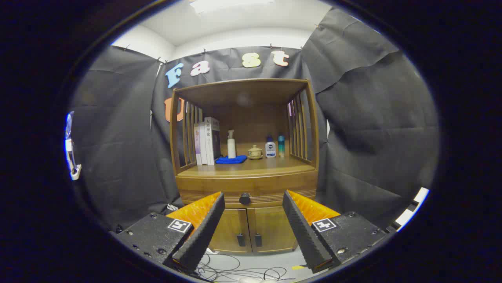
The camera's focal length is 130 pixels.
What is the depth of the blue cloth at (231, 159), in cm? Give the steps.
True size: about 15.8 cm
Opposite edges: (216, 160), (246, 159)
Apparent size = sqrt((246 - 216)^2 + (160 - 159)^2) = 30 px
Depth = focal length * true size / apparent size = 130 * 15.8 / 30 = 68.5 cm
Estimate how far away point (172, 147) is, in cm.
39.4
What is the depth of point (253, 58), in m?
1.092
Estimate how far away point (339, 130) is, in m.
0.823
